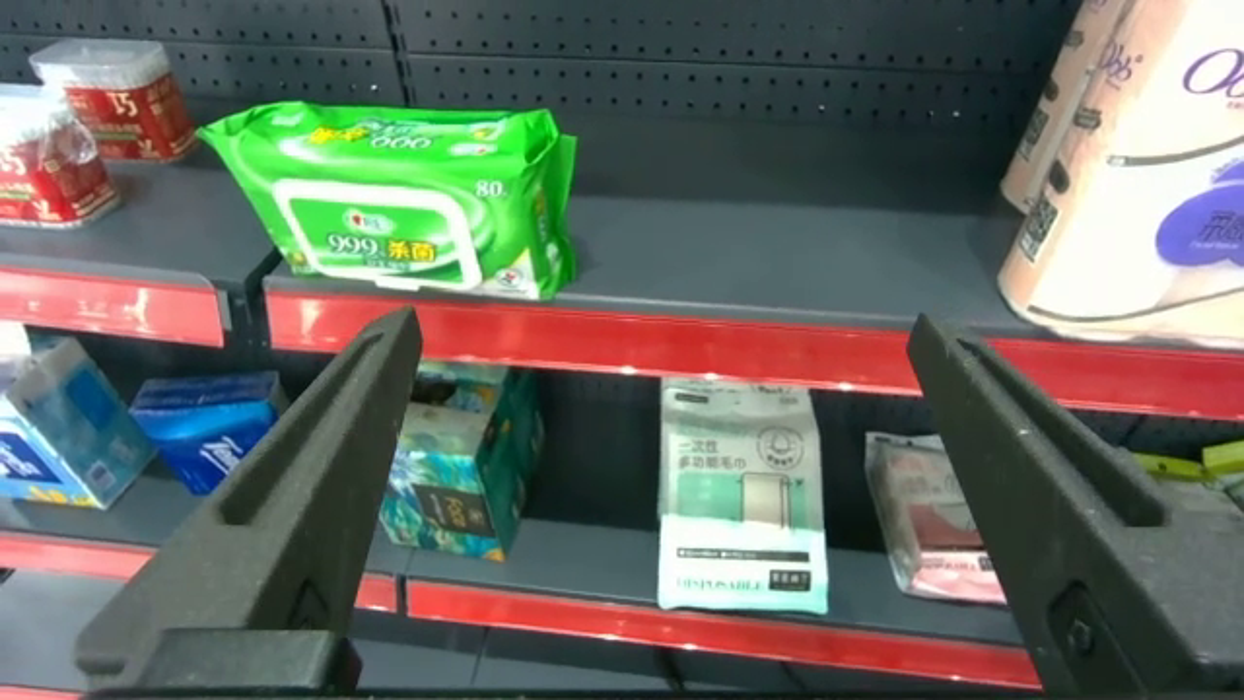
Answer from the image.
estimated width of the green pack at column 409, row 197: 0.099 m
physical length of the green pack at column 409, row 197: 0.173 m
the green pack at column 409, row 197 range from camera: 0.324 m
